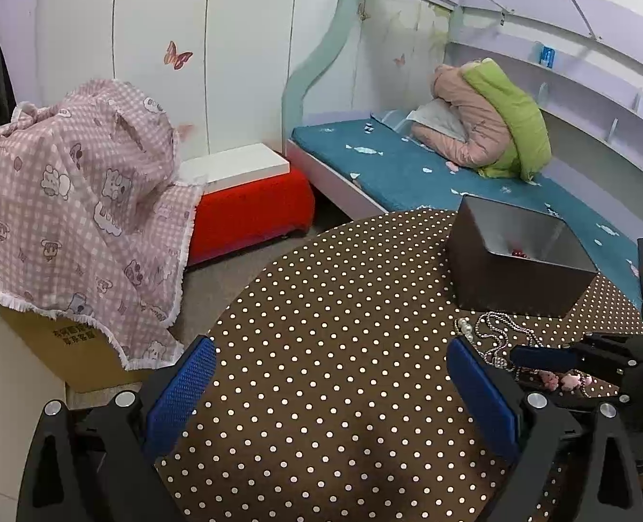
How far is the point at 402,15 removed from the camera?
46.44 inches

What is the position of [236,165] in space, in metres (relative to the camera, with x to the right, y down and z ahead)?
(-0.355, -0.393, 1.140)

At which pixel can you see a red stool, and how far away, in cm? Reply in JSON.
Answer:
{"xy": [249, 216], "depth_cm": 116.8}

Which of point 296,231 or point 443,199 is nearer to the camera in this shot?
point 443,199

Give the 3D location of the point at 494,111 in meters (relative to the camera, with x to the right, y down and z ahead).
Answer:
(0.759, -0.657, 1.006)

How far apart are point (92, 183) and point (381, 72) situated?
1544mm

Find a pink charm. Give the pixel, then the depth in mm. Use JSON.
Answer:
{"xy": [565, 381], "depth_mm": 171}

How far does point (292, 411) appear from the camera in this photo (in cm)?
17.4

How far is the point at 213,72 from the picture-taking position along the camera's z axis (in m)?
1.010

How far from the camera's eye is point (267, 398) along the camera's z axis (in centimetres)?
18.0

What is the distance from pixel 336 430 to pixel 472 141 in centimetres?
131.9

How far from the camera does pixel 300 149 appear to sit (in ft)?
4.224

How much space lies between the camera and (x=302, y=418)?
17.1 cm

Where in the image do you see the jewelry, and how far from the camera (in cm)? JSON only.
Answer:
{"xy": [494, 335], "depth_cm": 21.8}

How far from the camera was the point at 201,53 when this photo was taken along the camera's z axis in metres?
0.924

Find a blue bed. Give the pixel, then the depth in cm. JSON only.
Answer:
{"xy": [403, 168], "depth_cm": 111.6}

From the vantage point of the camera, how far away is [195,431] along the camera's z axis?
155 millimetres

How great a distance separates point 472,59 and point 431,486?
2.069m

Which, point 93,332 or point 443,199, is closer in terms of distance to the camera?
point 93,332

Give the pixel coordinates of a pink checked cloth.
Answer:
(67, 216)

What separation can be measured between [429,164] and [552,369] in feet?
3.892

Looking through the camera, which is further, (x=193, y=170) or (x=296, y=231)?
(x=296, y=231)
